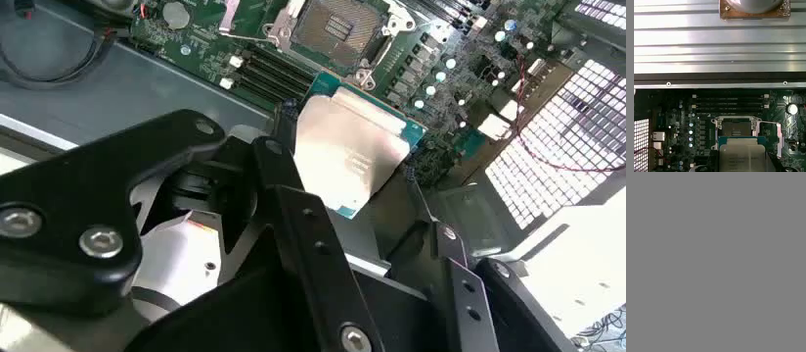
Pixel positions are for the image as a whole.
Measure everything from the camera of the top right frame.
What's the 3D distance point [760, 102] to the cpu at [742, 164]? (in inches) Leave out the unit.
8
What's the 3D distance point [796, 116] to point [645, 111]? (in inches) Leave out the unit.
11
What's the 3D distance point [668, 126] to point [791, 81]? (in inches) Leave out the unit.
10
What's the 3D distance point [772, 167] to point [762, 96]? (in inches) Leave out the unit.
8
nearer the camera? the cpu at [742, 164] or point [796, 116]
cpu at [742, 164]
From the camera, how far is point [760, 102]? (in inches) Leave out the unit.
13
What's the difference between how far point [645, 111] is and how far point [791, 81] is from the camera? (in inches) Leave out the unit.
3
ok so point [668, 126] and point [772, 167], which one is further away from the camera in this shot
point [668, 126]
